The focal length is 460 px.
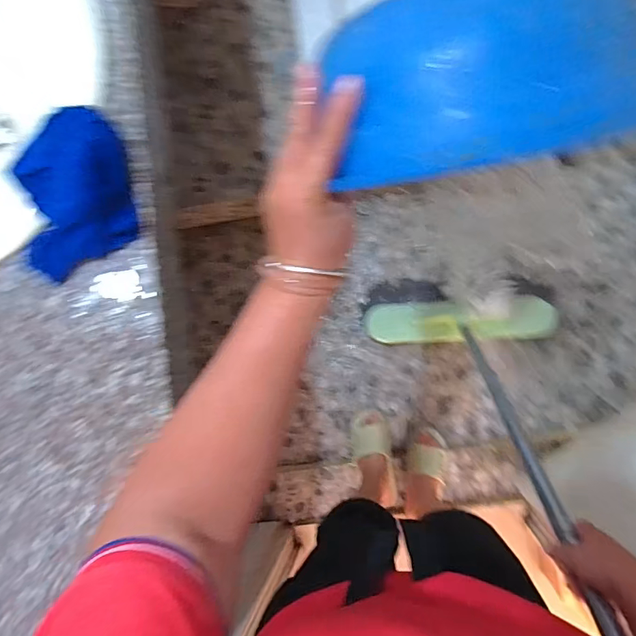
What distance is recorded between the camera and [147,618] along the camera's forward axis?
235 millimetres

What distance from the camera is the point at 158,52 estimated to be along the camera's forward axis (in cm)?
108.7

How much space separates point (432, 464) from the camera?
3.705ft

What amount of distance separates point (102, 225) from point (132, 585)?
1.328ft

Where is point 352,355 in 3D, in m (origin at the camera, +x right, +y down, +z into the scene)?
(0.097, 0.100, 1.240)

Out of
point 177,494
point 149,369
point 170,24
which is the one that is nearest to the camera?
point 177,494

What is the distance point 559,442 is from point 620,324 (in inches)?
13.43

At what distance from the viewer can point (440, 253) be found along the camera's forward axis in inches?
47.38

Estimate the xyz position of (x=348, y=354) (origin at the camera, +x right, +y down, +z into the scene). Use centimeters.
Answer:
(8.4, 9.8, 124.1)

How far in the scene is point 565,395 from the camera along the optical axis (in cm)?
115.3

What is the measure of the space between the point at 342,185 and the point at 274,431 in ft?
0.596

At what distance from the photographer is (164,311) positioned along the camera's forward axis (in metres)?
0.545

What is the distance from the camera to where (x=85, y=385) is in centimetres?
54.7

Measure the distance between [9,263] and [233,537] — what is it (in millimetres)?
468

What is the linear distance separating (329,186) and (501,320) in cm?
90.8

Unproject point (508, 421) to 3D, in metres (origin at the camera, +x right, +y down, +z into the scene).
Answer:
(0.315, 0.170, 0.750)

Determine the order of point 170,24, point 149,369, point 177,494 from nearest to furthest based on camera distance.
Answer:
point 177,494, point 149,369, point 170,24

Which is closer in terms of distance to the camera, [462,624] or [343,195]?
[462,624]

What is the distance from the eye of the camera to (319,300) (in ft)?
1.157

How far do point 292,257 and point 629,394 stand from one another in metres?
1.162

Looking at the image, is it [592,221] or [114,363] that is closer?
[114,363]

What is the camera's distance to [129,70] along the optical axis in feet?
1.802
